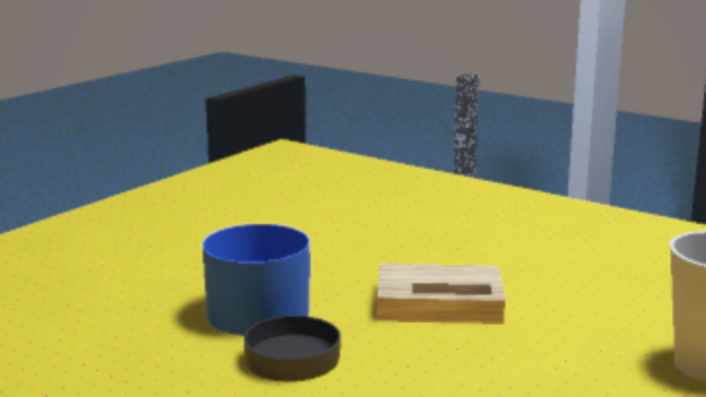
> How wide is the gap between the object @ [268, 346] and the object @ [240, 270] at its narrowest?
around 0.9 centimetres
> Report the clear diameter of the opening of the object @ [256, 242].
around 9.7 centimetres
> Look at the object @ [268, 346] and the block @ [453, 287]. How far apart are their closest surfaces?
around 6.4 centimetres
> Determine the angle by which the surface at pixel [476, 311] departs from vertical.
around 0 deg
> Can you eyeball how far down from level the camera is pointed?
around 19 deg
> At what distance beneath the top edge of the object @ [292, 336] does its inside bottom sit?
around 1.8 centimetres
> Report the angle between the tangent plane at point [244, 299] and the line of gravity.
around 1 deg
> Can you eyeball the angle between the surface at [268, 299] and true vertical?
around 1 deg
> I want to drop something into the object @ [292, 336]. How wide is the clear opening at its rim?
around 8.0 centimetres
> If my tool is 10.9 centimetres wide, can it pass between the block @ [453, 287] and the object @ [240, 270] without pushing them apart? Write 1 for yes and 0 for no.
0
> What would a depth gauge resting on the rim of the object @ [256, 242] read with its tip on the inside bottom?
around 6.9 centimetres
